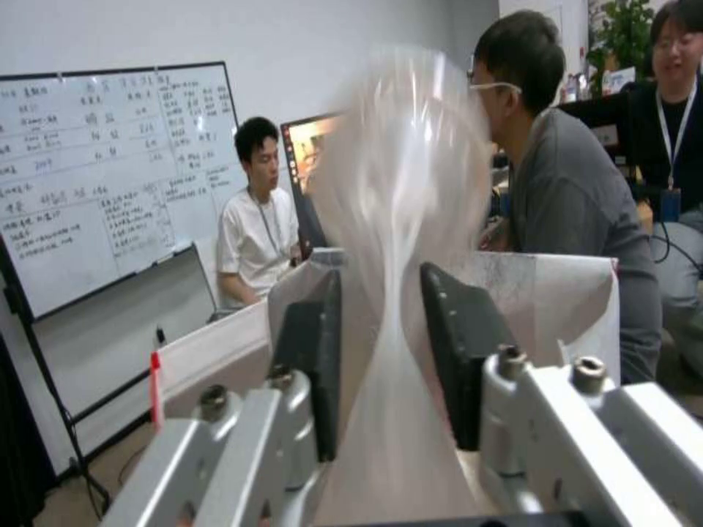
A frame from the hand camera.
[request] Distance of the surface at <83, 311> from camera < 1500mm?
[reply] no
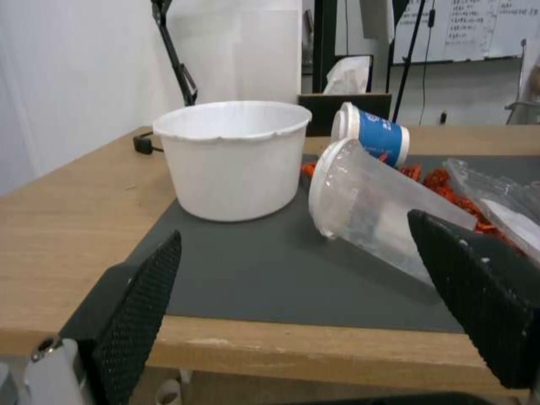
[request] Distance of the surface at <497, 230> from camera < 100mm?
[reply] no
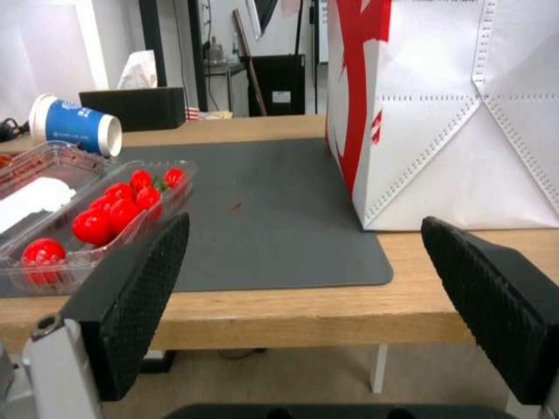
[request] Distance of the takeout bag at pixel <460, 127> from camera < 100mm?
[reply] no
